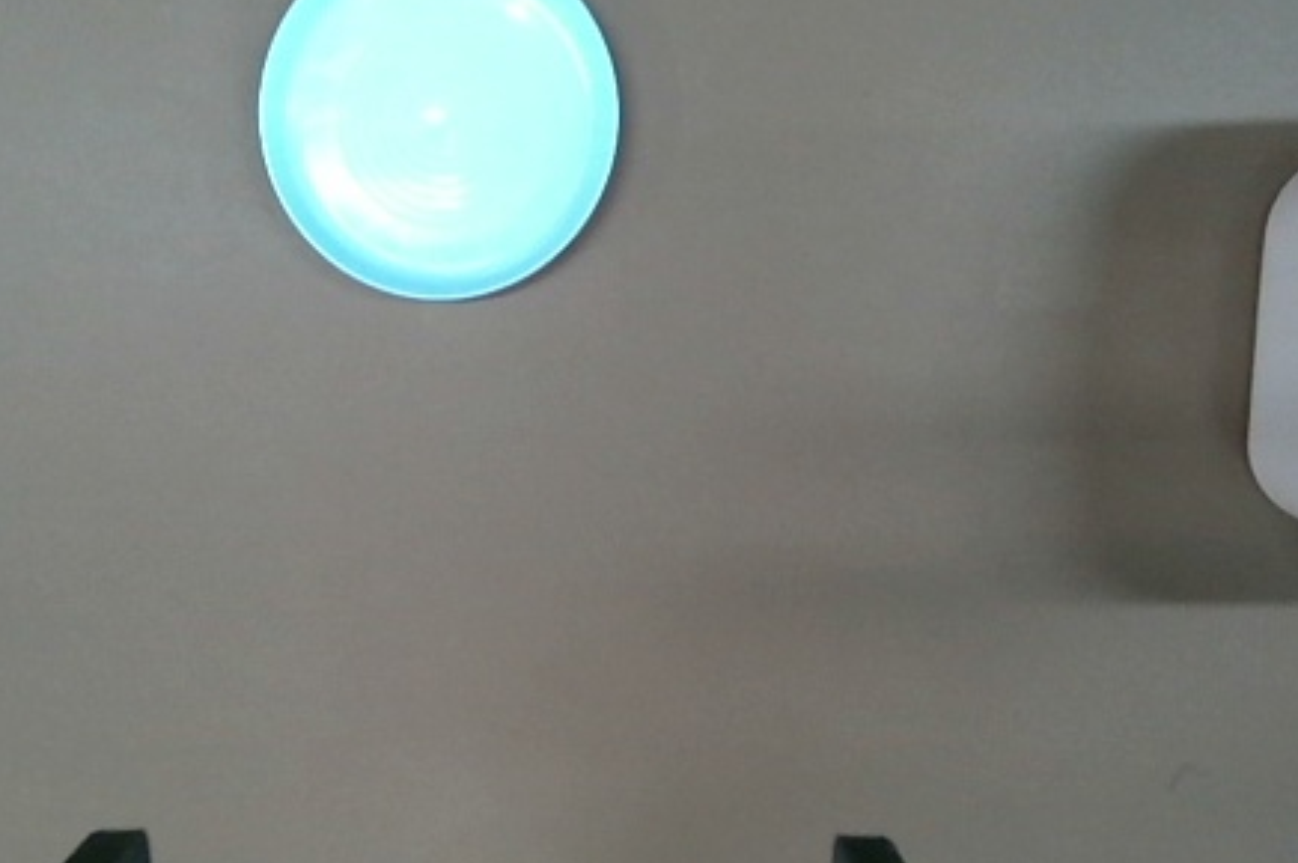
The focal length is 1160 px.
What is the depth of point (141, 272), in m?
0.626
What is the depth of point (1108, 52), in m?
0.593
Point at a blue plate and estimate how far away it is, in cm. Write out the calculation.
Position in the image: (439, 111)
Endpoints: (260, 114), (617, 114)
Size in pixels = 617 − 260 = 357 px
Physical size ≈ 18.5 cm
Distance from the camera = focal length × physical size ÷ size in pixels = 1160 × 18.5 ÷ 357 = 60.1 cm
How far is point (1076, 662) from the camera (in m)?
0.644
